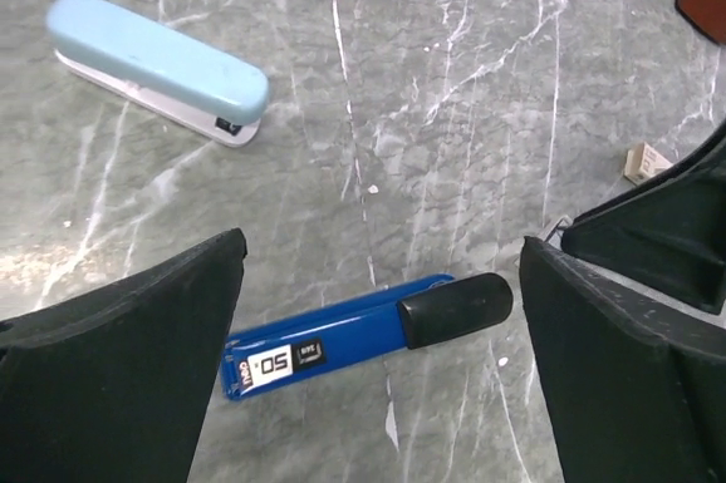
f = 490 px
the blue stapler located at (138,58) along-axis distance ahead of gripper	10.9 cm.
end effector lateral offset to the blue stapler located at (138,58)	Left: 11.8 cm.
